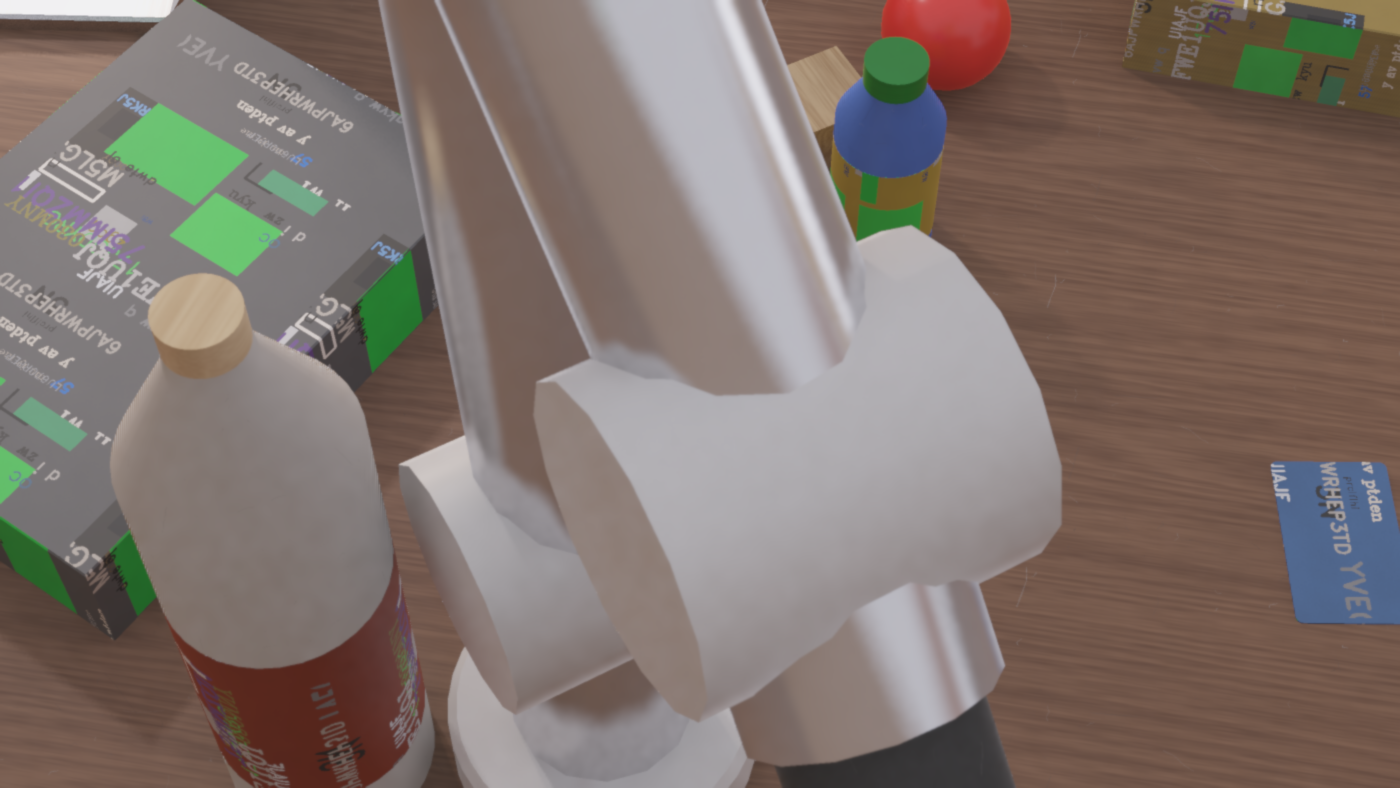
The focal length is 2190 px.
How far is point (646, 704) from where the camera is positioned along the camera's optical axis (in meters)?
0.850

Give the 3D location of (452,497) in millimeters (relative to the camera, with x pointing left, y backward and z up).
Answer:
(85, -754, -36)

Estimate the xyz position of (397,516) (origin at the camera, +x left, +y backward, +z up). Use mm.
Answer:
(140, -1008, -57)

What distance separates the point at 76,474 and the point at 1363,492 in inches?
22.97

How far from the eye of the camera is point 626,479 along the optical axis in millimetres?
538

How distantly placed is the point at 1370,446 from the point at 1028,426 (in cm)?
52.2

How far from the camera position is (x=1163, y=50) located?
115.1 cm

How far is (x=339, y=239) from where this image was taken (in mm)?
1028

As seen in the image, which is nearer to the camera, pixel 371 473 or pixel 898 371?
pixel 898 371

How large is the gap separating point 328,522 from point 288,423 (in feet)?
0.131

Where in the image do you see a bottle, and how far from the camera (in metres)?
(271, 551), 0.728 metres

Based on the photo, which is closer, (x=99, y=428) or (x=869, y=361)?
(x=869, y=361)

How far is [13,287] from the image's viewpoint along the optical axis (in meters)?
1.012

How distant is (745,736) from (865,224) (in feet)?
1.645

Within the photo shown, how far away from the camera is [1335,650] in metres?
0.969

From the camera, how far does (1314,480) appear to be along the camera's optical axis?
1.019 meters

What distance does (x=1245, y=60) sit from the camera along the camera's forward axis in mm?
1142

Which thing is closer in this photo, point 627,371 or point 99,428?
point 627,371
